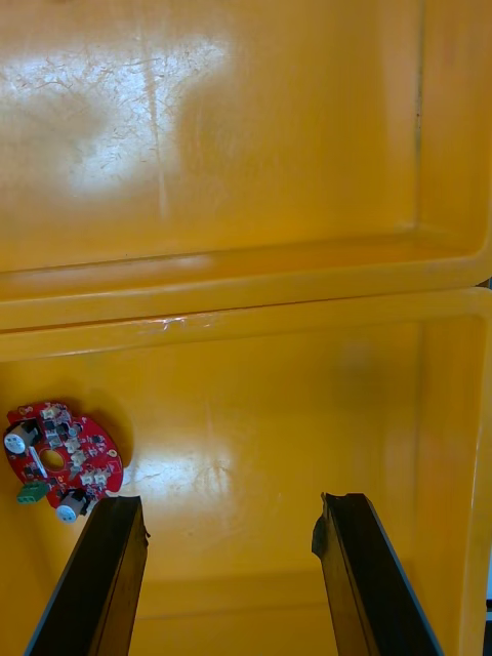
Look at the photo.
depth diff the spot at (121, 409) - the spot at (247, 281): 4 in
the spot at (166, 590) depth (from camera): 13 in
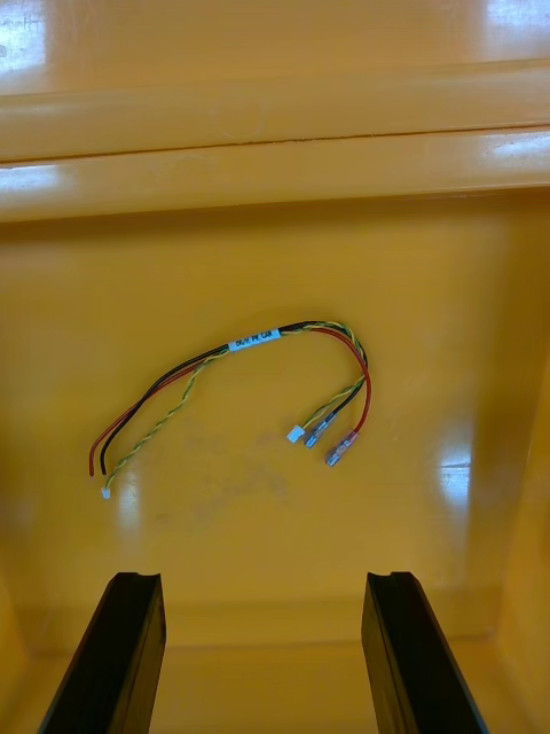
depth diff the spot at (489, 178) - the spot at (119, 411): -4 in
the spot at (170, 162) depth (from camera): 5 in
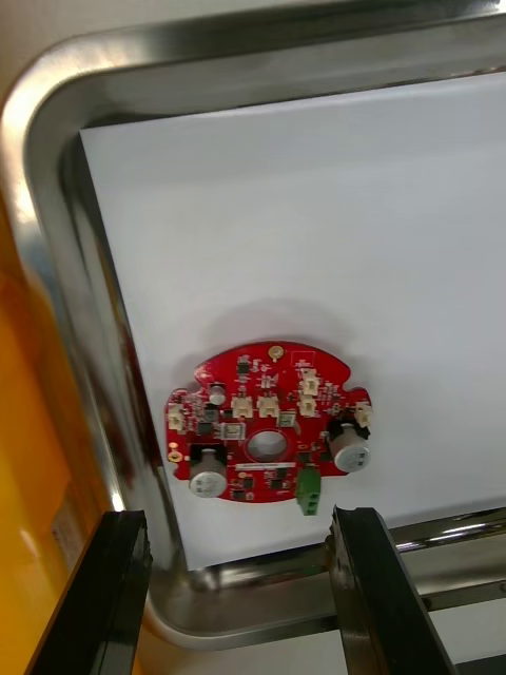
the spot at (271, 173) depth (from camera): 6 in
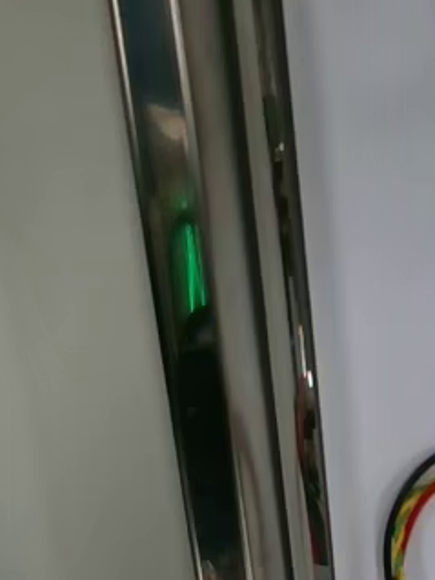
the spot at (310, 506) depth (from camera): 6 in
